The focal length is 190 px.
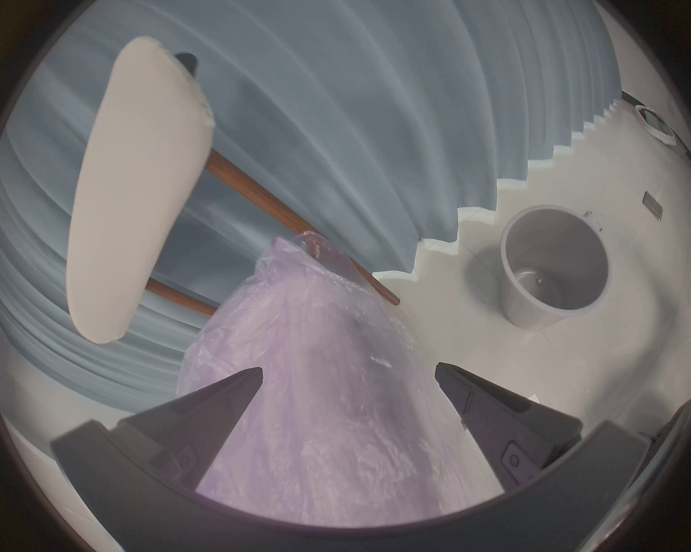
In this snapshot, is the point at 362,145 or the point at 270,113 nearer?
the point at 270,113

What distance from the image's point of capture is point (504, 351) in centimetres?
36.7

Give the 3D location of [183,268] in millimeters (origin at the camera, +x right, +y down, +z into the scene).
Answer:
(-357, -18, 331)

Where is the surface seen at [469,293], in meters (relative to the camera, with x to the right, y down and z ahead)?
(0.366, 0.050, 0.487)

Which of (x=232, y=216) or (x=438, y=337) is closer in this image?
(x=232, y=216)

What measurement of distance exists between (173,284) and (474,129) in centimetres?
79.2

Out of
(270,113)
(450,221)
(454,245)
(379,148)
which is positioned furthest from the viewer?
(454,245)

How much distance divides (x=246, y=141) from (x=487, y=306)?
68.5 cm

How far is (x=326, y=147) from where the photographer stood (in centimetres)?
28.1

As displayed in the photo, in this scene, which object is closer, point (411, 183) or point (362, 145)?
point (362, 145)

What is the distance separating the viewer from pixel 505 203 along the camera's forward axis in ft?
1.668

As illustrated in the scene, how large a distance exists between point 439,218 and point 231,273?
22.65 inches

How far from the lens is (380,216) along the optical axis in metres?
0.427

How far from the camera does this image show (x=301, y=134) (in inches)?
9.88

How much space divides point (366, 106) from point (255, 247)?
1.201 feet

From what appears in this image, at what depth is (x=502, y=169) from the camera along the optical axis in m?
0.460

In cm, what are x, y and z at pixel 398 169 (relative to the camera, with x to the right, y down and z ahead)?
(12.7, -25.6, 40.0)

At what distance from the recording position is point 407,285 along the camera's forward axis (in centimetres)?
62.2

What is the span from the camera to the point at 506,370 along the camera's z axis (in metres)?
0.344

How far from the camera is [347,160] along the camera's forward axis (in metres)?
0.318

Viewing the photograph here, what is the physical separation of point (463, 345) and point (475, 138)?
1.789ft

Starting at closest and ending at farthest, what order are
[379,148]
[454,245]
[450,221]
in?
[379,148] → [450,221] → [454,245]

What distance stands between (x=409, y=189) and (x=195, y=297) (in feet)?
1.934
